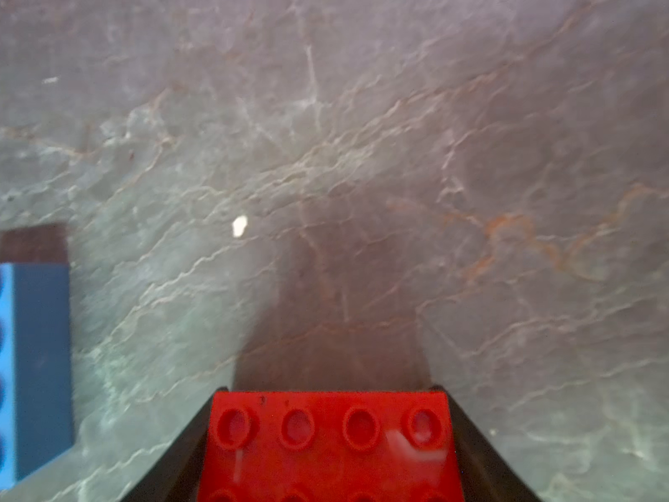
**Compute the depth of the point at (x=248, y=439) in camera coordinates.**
Around 69 millimetres.

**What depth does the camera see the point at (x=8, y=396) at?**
Around 86 millimetres.

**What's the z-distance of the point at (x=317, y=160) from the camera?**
Around 105 millimetres.

